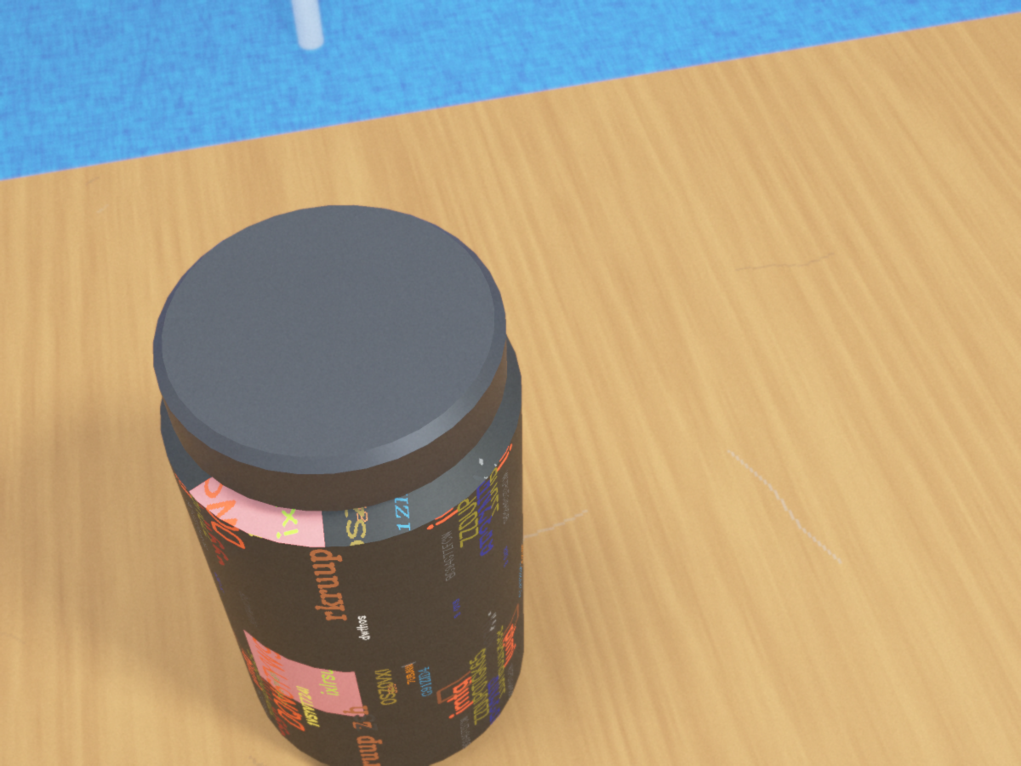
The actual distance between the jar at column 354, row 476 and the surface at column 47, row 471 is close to 0.183 meters.
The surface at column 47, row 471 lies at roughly 0.364 meters from the camera.
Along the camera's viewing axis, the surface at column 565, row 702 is 0.320 meters out.
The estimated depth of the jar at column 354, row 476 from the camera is 0.214 meters.
